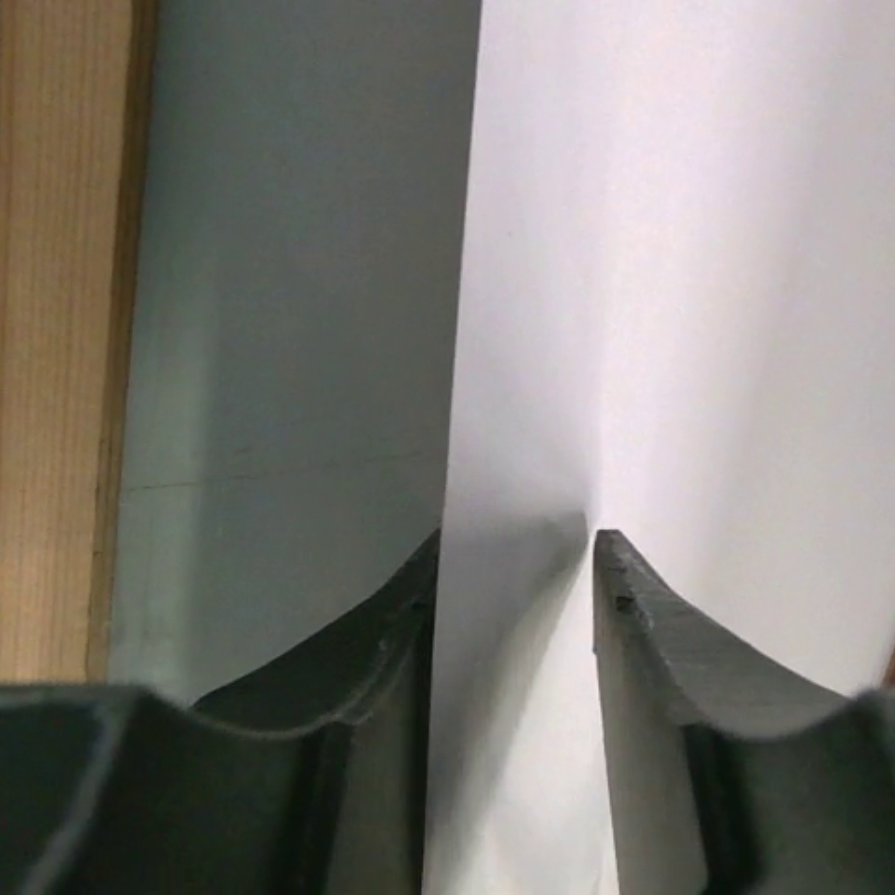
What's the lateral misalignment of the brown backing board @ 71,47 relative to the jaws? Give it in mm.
About 58 millimeters to the left.
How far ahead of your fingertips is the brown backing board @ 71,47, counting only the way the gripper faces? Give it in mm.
I'd say 25 millimeters.
